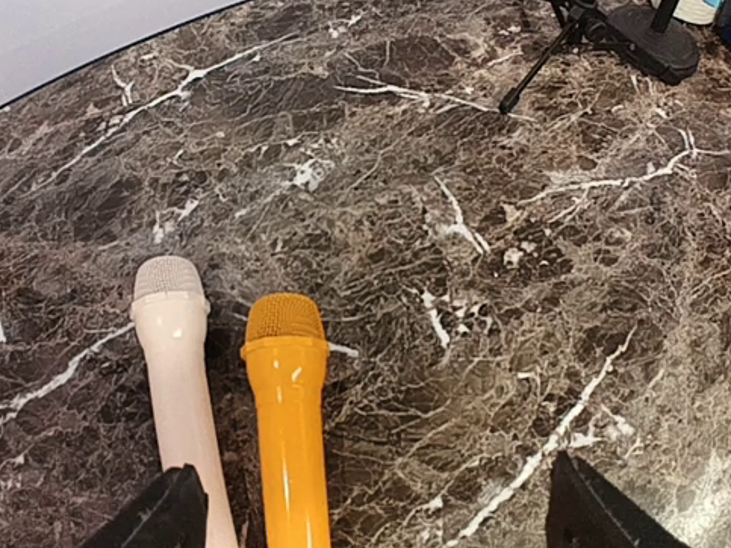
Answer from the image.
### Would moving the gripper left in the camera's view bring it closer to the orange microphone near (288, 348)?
yes

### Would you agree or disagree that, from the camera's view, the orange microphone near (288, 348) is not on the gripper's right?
agree

